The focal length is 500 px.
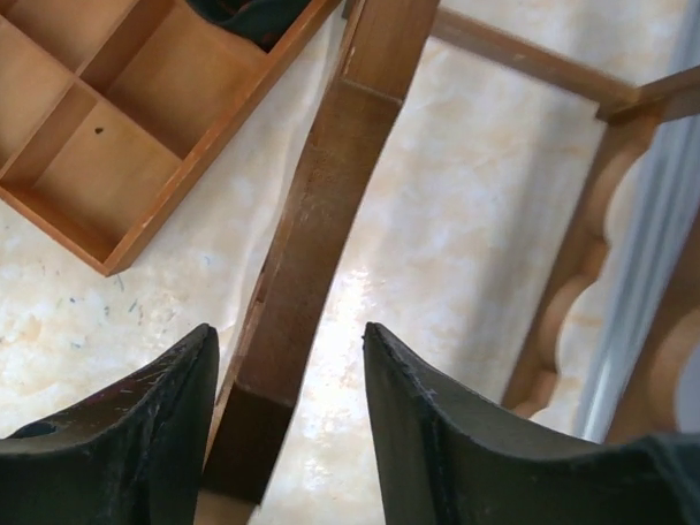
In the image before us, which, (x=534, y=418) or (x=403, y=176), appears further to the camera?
(x=534, y=418)

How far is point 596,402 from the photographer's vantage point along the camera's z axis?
0.41 metres

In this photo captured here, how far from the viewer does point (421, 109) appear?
373 mm

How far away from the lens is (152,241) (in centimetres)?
35.3

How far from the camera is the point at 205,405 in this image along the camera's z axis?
118 mm

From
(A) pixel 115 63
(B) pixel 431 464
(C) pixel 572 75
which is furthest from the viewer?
(C) pixel 572 75

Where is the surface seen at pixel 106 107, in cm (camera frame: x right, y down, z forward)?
(-17.3, -11.0, 33.8)

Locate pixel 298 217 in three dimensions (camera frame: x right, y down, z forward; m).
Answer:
(-0.012, -0.010, 0.114)

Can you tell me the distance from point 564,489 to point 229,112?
0.31 metres

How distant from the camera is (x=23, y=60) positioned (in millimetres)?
324

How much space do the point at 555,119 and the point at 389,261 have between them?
165 mm

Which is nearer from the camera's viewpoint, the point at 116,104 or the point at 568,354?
the point at 116,104

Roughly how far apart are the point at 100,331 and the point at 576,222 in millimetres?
364

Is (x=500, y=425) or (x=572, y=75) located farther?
(x=572, y=75)

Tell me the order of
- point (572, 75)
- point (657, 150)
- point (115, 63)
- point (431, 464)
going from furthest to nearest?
point (657, 150), point (572, 75), point (115, 63), point (431, 464)

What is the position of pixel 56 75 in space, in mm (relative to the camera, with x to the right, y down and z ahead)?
(-204, -131, 328)

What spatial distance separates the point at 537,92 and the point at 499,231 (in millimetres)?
107

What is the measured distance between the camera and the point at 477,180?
1.258 feet

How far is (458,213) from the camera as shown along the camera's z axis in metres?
0.38

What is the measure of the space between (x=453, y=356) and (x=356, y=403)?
8.3cm

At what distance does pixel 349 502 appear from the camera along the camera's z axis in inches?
15.49

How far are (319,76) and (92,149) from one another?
17.1 centimetres

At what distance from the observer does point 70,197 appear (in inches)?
13.36
